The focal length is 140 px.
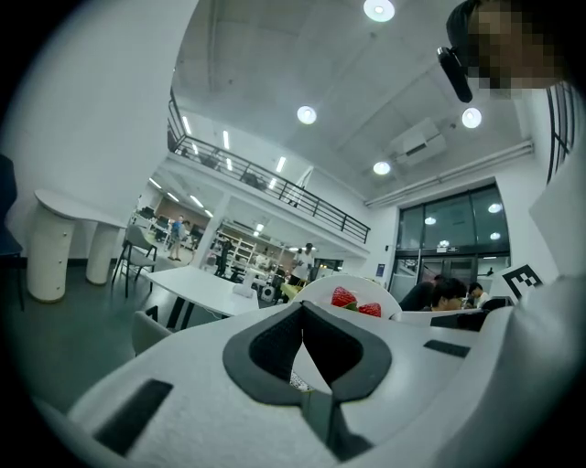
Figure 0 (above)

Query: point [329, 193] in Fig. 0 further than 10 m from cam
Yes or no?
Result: No.
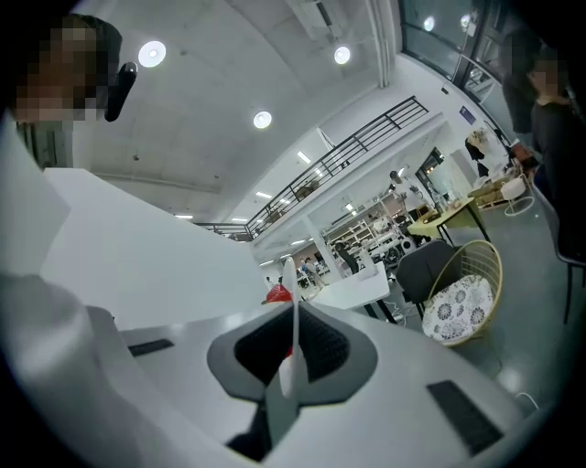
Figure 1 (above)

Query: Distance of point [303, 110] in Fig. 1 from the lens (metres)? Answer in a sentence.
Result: The range from the camera to point [303, 110] in Fig. 1 is 3.61 m.
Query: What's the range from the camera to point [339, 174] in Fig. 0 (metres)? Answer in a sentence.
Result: By my estimate, point [339, 174] in Fig. 0 is 5.19 m from the camera.
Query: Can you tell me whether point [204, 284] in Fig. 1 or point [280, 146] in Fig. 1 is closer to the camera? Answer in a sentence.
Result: Of the two, point [204, 284] in Fig. 1 and point [280, 146] in Fig. 1, the one nearest the camera is point [204, 284] in Fig. 1.
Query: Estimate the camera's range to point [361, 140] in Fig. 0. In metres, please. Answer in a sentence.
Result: Seen from the camera, point [361, 140] in Fig. 0 lies at a depth of 3.81 m.
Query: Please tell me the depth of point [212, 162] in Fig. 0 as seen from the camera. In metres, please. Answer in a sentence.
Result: The distance between the lens and point [212, 162] in Fig. 0 is 3.66 m.
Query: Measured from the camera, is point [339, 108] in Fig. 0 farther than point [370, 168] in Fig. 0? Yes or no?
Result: No.
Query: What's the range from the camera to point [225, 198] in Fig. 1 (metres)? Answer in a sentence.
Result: The distance from the camera to point [225, 198] in Fig. 1 is 5.91 m.
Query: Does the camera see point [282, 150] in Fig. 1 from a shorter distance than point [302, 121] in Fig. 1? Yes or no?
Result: No.
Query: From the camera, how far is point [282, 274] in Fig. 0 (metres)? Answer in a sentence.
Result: The distance between the lens and point [282, 274] in Fig. 0 is 4.02 m.
